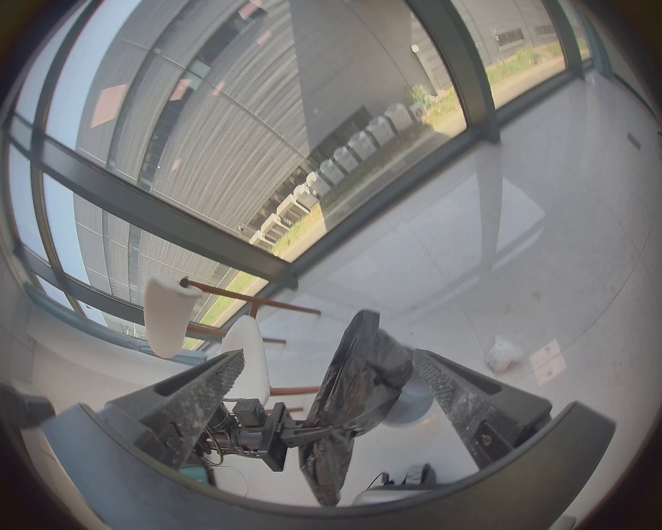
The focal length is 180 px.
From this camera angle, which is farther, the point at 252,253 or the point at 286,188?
the point at 252,253

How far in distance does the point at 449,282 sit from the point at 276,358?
1099mm

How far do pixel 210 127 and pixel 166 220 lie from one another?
0.476 metres

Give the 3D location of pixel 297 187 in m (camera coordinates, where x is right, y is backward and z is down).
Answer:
(-0.163, -0.841, -0.385)

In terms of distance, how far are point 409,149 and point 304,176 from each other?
0.545 metres

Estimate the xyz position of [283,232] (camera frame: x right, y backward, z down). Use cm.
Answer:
(-27.6, -104.3, -19.5)

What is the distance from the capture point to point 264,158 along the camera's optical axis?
699 millimetres

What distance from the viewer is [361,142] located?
717 mm

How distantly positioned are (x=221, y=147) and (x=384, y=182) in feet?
2.654

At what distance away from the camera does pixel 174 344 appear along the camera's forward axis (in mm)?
588

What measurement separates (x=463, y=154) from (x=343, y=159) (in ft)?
2.076

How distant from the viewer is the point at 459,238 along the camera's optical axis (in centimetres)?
62.1

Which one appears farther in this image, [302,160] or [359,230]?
[359,230]

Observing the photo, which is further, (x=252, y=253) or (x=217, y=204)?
(x=252, y=253)

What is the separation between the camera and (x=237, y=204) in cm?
83.6

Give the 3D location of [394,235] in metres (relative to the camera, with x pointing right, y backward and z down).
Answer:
(0.314, -0.838, -0.146)

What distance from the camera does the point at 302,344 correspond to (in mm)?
984

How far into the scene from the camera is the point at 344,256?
1012 mm

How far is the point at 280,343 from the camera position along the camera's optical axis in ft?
3.560

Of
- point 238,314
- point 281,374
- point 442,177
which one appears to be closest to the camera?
point 442,177

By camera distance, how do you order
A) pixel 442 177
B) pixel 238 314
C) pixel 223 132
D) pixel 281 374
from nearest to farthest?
1. pixel 223 132
2. pixel 442 177
3. pixel 281 374
4. pixel 238 314

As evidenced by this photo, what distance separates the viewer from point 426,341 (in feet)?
1.907

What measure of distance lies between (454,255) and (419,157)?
56.2cm
